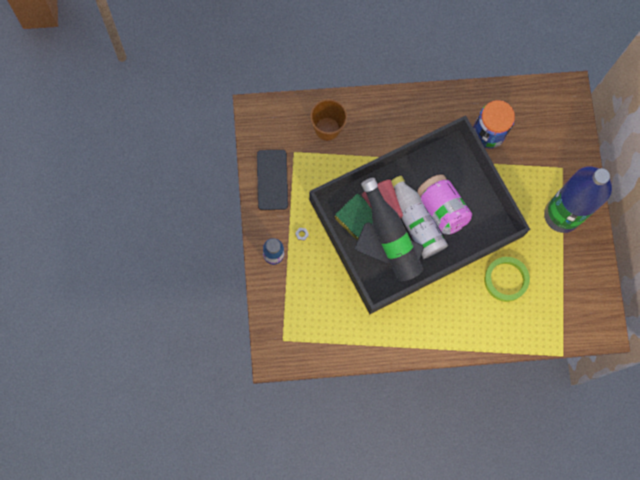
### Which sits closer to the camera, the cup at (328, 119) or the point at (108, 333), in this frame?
the cup at (328, 119)

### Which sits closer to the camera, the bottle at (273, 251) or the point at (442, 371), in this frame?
the bottle at (273, 251)

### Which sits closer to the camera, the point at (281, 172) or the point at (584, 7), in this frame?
the point at (281, 172)

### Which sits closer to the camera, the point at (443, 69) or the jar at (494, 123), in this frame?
the jar at (494, 123)

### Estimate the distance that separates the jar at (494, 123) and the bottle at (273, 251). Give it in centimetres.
about 57 cm

